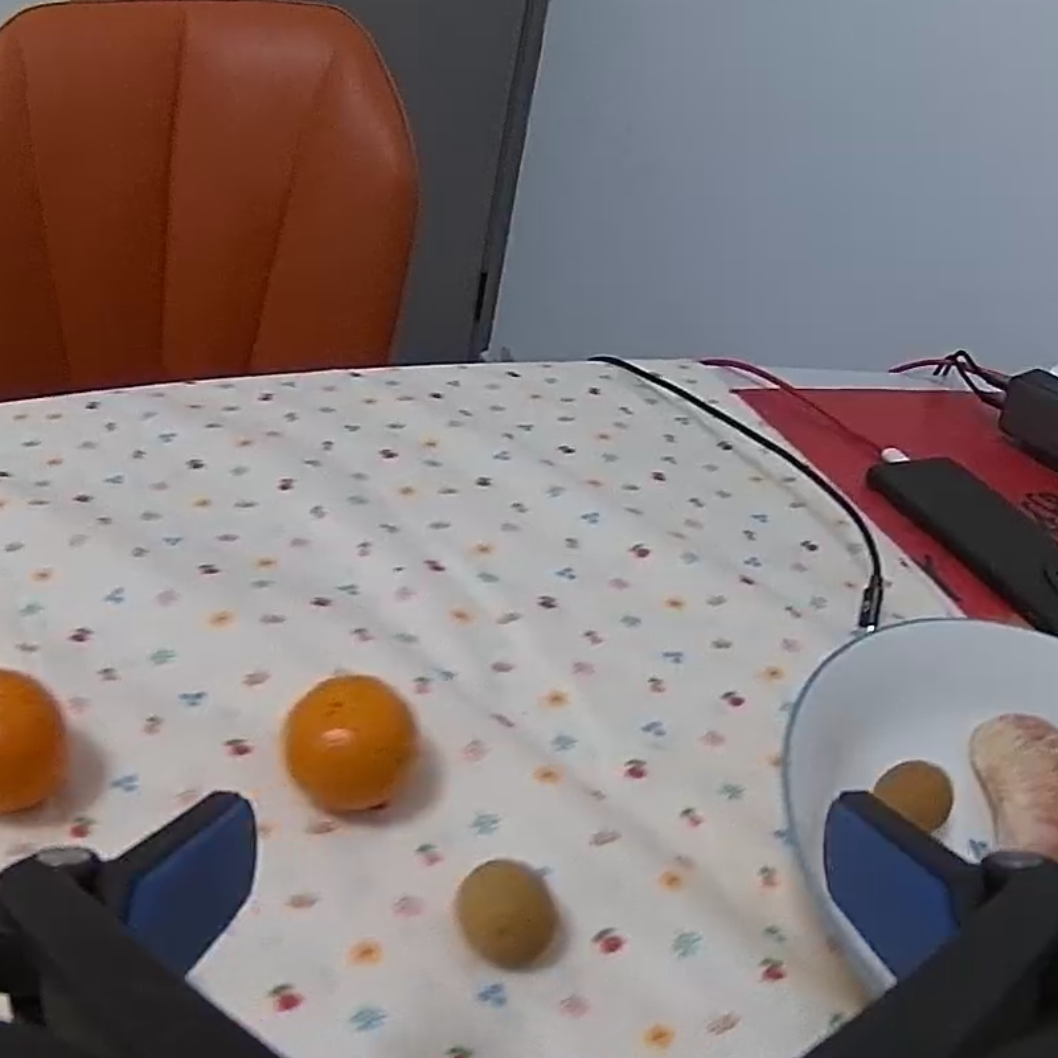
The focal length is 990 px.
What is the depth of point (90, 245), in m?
0.839
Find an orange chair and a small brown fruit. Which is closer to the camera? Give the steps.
Orange chair: at (159, 192), depth ≈ 85.5 cm
Small brown fruit: at (508, 914), depth ≈ 24.0 cm
Depths: 24.0 < 85.5
Closer: small brown fruit
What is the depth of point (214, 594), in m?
0.340
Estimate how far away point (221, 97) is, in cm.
82.7
